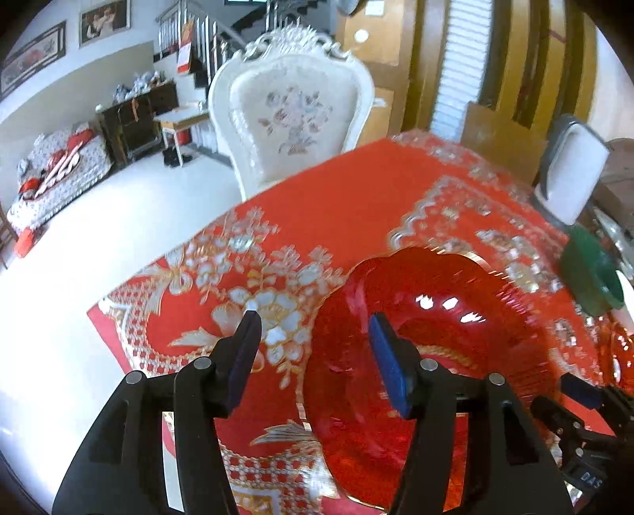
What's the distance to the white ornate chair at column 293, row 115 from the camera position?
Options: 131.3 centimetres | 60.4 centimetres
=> 60.4 centimetres
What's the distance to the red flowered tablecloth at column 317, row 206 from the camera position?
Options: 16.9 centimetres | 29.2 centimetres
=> 29.2 centimetres
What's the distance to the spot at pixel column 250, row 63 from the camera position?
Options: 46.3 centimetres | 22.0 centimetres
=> 46.3 centimetres
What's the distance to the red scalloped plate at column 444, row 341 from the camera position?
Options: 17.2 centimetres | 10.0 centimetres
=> 17.2 centimetres
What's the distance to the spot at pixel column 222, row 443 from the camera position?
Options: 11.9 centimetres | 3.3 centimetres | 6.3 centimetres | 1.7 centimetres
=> 11.9 centimetres
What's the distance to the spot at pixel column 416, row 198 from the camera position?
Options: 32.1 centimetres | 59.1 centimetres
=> 32.1 centimetres
